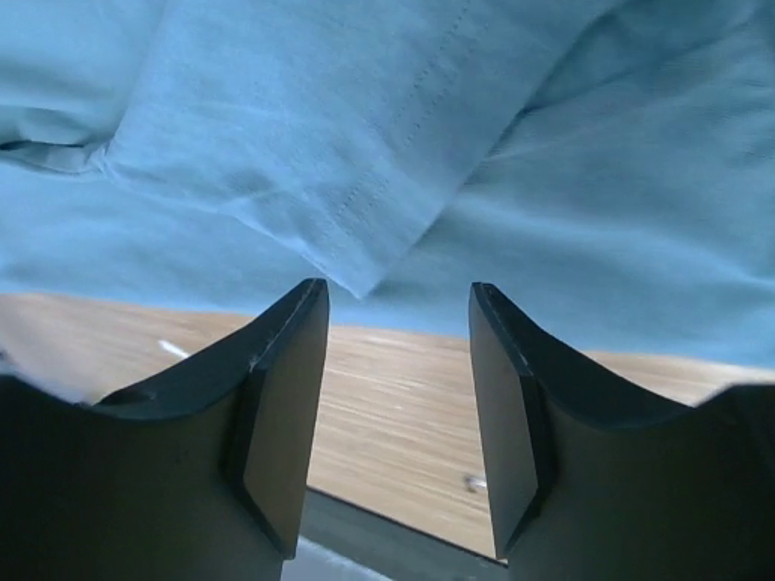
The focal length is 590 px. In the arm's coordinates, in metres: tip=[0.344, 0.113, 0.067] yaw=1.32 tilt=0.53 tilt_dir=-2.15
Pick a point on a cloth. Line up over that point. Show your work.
Cloth: at (575, 84)
Where the gripper would land: (480, 182)
Error right in the picture ~ 0.022 m
Error up in the picture ~ 0.042 m
Picture right, in the arm's axes = (cos(yaw), sin(yaw)) = (cos(1.32), sin(1.32)) = (0.248, 0.969)
Picture up, in the arm's axes = (-sin(yaw), cos(yaw)) = (-0.969, 0.248)
Move = error right * picture right + error up * picture up = 0.022 * (0.248, 0.969) + 0.042 * (-0.969, 0.248) = (-0.035, 0.032) m
Target = tip + move = (0.344, 0.113) + (-0.035, 0.032) = (0.309, 0.145) m
Distance to move = sqrt((-0.035)**2 + 0.032**2) = 0.047 m
Lined up already (within 0.02 m)? 0.047 >= 0.02, so no
